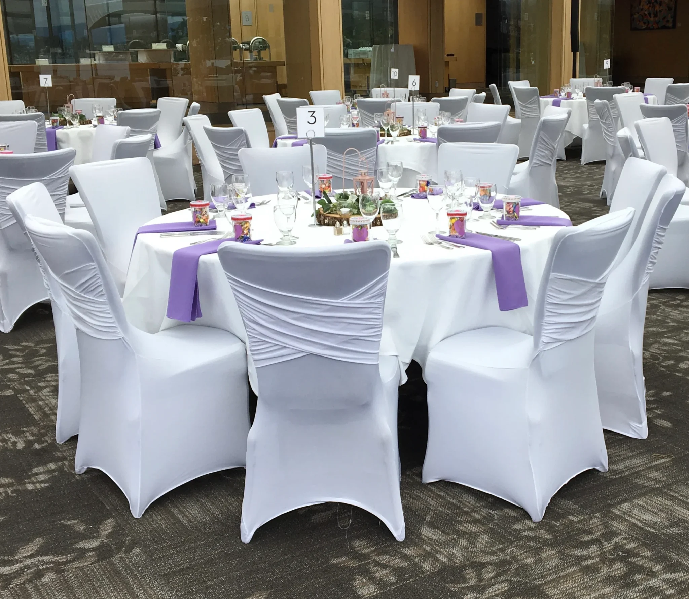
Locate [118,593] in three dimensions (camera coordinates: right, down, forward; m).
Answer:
(-0.66, 0.86, 2.36)

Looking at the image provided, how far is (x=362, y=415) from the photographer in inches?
96.3

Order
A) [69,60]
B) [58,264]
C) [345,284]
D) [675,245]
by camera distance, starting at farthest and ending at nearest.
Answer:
1. [69,60]
2. [675,245]
3. [58,264]
4. [345,284]

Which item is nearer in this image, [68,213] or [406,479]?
[406,479]

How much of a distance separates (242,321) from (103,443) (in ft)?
2.57

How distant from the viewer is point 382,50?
13625mm

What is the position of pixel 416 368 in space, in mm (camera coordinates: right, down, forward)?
(360, 344, 4023)

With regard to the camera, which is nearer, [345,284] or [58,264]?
[345,284]

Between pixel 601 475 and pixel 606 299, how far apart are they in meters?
0.67

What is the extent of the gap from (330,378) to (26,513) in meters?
1.27

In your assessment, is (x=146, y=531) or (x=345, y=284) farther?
(x=146, y=531)

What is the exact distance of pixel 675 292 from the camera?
508 centimetres

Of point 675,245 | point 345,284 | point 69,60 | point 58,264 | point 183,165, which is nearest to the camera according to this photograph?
point 345,284

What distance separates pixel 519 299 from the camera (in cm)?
280

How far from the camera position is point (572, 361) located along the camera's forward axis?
2.67 m

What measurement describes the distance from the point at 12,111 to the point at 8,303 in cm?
518

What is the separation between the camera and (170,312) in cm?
288

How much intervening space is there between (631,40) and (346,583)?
18581mm

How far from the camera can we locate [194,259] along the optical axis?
2.85 m

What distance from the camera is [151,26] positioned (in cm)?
1145

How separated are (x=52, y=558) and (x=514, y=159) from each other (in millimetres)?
3095

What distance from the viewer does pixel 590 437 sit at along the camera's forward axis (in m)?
2.83

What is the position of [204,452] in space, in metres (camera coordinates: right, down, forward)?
(-0.50, 0.54, 2.85)
